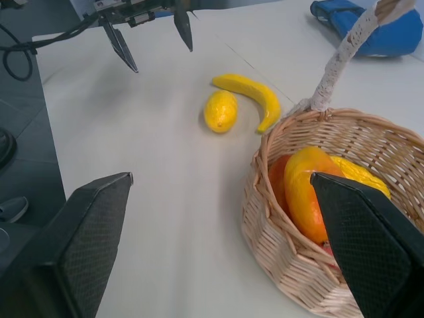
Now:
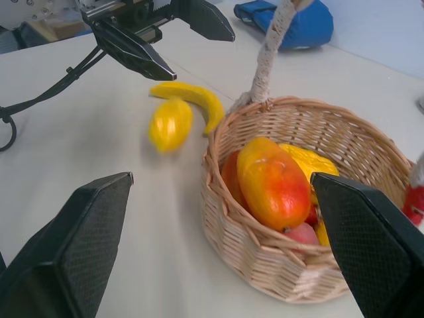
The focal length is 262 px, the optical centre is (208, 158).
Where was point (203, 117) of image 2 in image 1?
[259, 114]
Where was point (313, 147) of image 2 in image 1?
[367, 164]
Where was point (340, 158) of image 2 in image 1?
[394, 180]
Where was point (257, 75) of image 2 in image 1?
[321, 84]
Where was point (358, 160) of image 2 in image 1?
[416, 187]
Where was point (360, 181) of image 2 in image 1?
[413, 209]
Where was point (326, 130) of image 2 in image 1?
[385, 149]
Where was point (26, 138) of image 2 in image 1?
[94, 111]
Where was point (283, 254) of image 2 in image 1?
[319, 267]
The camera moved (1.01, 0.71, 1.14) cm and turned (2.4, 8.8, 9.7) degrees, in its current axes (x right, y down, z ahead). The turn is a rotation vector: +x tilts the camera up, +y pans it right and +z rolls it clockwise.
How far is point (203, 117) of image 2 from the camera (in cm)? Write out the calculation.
In image 1: (259, 114)
Lens distortion: small
Corrected for the turn = (259, 114) rotated by (-2.4, -8.8, -9.7) degrees = (211, 121)
Shift in x = 211 - 203 = 8 px, too small to triangulate
Depth by eye ~ 43.2 cm
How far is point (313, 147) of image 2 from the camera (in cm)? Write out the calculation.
In image 1: (367, 164)
Lens distortion: small
Corrected for the turn = (367, 164) rotated by (-2.4, -8.8, -9.7) degrees = (316, 152)
Shift in y = 152 - 147 = 5 px, too small to triangulate
Depth by eye ~ 33.4 cm
